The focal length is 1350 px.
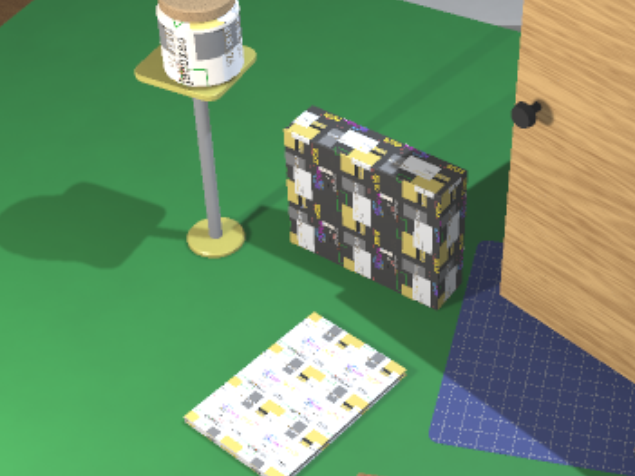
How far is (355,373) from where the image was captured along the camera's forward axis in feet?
4.790

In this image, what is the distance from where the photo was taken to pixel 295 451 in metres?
1.385

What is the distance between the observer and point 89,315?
1553mm

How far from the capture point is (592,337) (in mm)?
1458

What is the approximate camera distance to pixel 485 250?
5.281 ft

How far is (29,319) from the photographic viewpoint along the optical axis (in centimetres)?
155.3

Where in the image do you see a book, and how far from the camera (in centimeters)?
(295,399), 143.7 centimeters

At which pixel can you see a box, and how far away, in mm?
(375, 205), 1496 mm

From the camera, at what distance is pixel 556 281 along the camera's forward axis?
145.7cm

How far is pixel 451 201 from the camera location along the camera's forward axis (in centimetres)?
145.0
